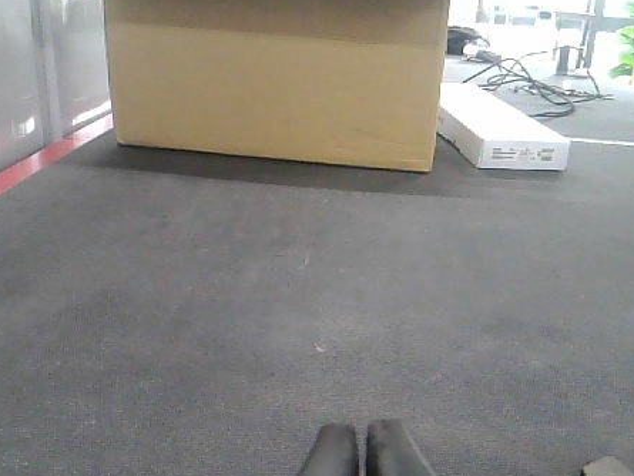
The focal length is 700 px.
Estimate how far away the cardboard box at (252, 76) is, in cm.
95.7
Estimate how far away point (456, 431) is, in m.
0.426
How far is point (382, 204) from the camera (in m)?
0.855
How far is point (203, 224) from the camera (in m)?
0.743
